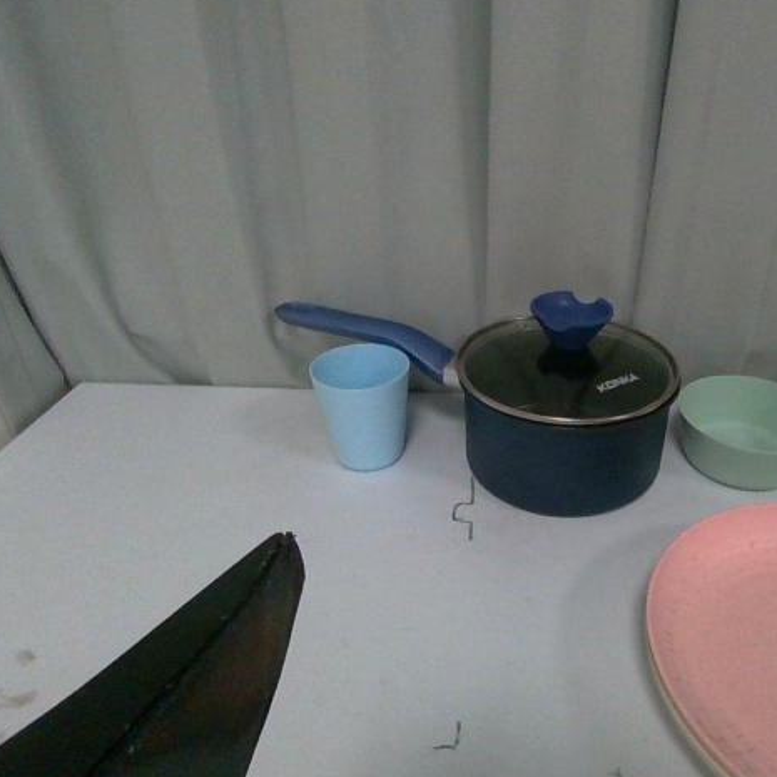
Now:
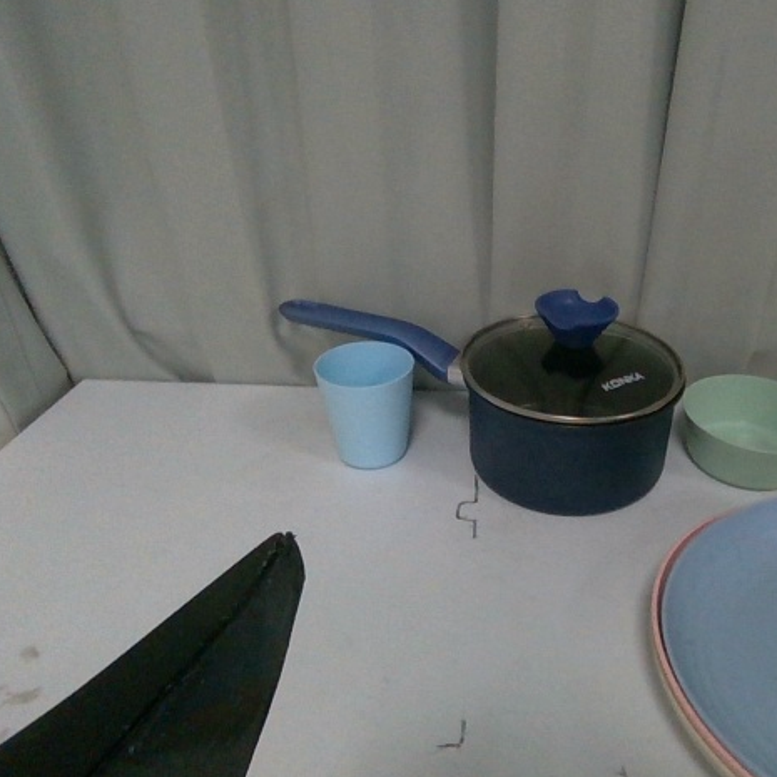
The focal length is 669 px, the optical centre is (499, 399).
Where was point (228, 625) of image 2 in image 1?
on the gripper
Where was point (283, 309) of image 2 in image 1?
[279, 312]
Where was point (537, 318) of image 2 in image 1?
[532, 319]
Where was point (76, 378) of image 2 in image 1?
[73, 381]
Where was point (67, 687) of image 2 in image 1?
[63, 691]
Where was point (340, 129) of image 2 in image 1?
[334, 132]
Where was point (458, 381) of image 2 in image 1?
[454, 383]
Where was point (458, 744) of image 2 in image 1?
[454, 745]
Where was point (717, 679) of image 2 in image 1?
[712, 680]
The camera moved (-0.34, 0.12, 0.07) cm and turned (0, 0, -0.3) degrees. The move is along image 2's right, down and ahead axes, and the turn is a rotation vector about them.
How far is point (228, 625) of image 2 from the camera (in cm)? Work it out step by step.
Match in image 1: it moves with the camera, so can't triangulate
Depth by eye ≈ 7.8 cm
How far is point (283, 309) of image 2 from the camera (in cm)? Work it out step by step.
Match in image 1: (279, 312)
Lens distortion: small
With the camera's turn undone = (279, 312) rotated by (0, 0, 0.3) degrees = (279, 311)
Disparity in x = 279 - 283 = -4 px, too small to triangulate
Depth by eye ≈ 58.7 cm
